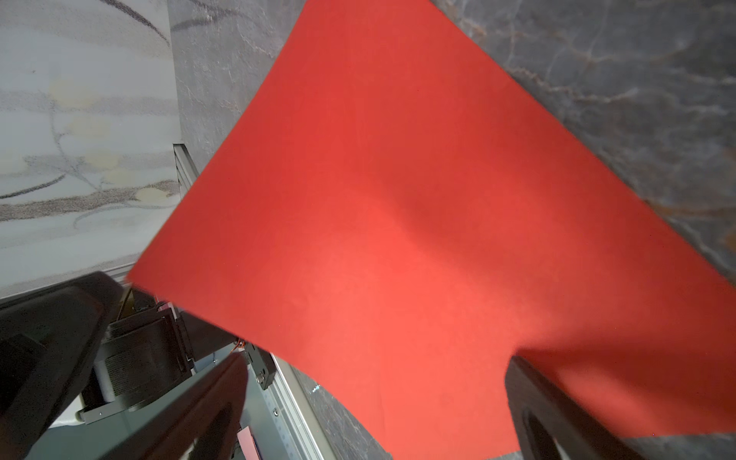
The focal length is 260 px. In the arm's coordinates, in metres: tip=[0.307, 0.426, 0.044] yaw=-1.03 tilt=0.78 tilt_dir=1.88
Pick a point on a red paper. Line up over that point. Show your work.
Red paper: at (400, 230)
Where the gripper would land: (427, 324)
Offset right in the picture ≈ -0.016 m
Offset up in the picture ≈ 0.040 m
Picture right, in the arm's axes = (cos(yaw), sin(yaw)) = (cos(-1.03), sin(-1.03)) = (0.515, -0.857)
Picture up, in the arm's axes = (-sin(yaw), cos(yaw)) = (0.857, 0.515)
Move = offset right × picture right + offset up × picture up = -0.016 × (0.515, -0.857) + 0.040 × (0.857, 0.515) = (0.026, 0.034) m
New position = tip + move = (0.307, 0.426) + (0.026, 0.034) = (0.333, 0.460) m
Length of the move = √(0.026² + 0.034²) = 0.043 m
Lined up before moving (within 0.02 m)? 0.043 ≥ 0.02, so no
